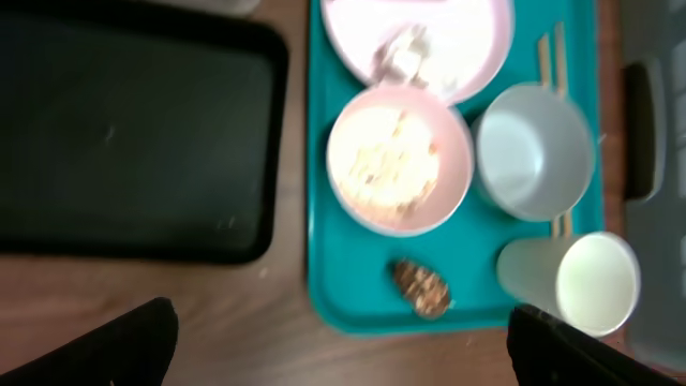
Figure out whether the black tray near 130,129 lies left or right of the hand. left
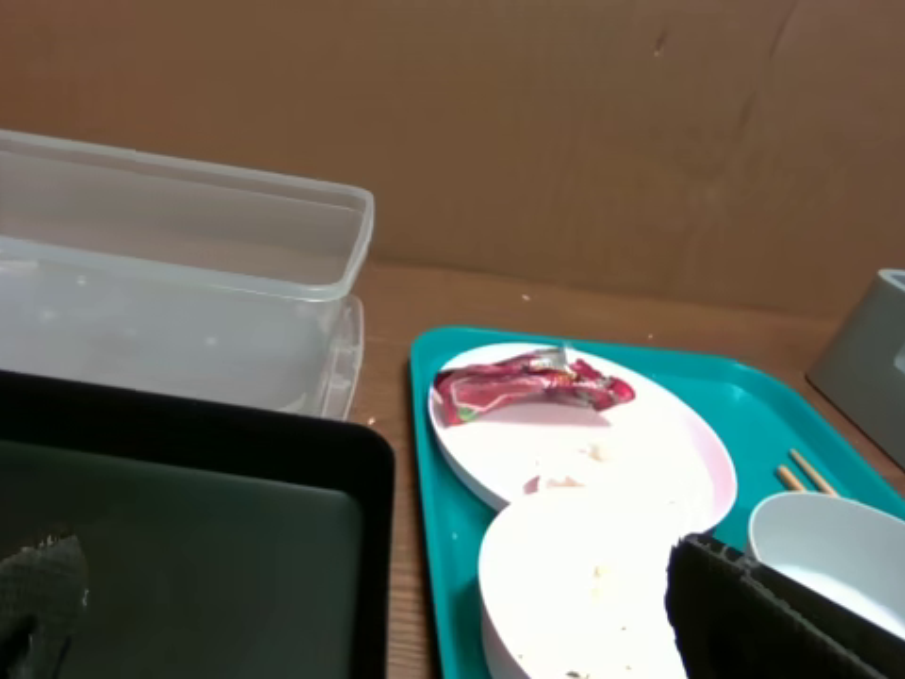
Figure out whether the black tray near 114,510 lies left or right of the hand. left
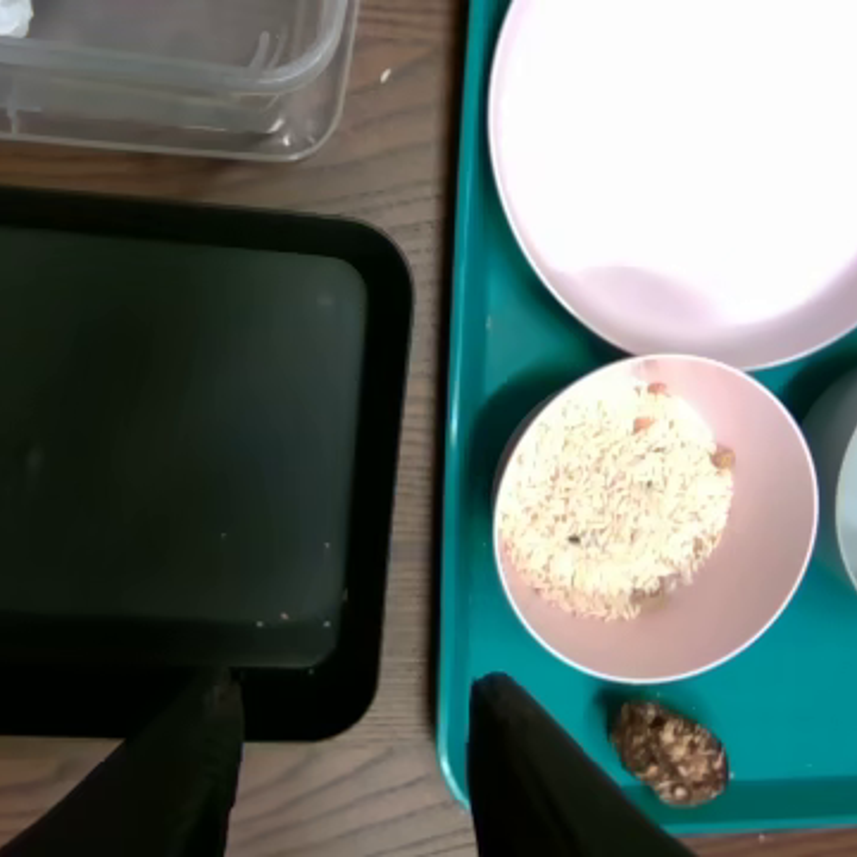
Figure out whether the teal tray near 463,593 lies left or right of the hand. right
